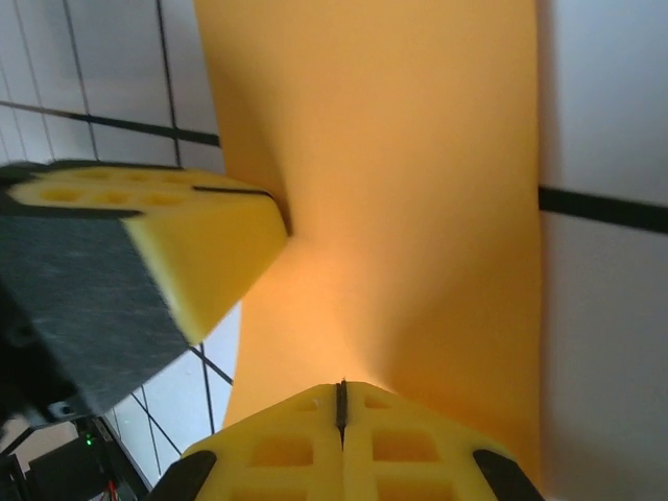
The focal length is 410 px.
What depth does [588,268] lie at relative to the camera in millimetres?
66

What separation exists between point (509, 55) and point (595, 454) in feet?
0.232

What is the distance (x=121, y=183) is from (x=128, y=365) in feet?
0.159

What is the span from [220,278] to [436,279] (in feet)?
0.173

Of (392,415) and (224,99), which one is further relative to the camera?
(224,99)

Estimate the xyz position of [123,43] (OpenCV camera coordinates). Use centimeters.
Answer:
(-8.4, -8.5, 16.4)

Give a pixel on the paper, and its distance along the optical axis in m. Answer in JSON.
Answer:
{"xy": [418, 177], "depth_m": 0.084}

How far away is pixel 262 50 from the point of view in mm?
107

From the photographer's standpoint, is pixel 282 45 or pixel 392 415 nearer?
pixel 392 415

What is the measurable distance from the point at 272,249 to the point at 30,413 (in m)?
0.078

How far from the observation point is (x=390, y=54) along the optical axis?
0.266 ft

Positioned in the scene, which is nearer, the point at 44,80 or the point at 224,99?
the point at 224,99

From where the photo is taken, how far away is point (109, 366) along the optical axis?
3.99 inches

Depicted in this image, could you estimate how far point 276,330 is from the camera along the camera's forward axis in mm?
137

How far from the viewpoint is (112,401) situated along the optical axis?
0.106 m

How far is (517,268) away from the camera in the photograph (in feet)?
0.245

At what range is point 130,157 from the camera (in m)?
0.190

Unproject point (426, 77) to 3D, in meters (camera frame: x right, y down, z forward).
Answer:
(0.017, -0.033, 0.077)
